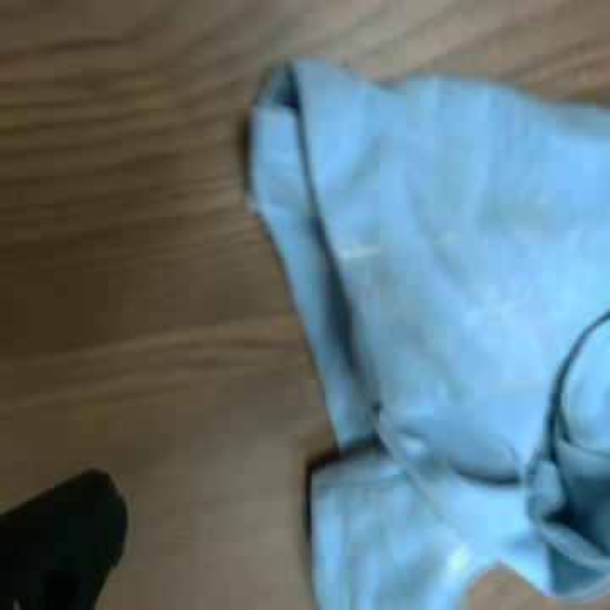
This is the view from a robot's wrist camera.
(1) Is the cloth near (x=580, y=282) leftward or rightward of the gripper?
Solution: Right
(2) How far does the hand have to reach forward to get level with the cloth near (x=580, y=282)? A rough figure will do.
Solution: About 5 inches
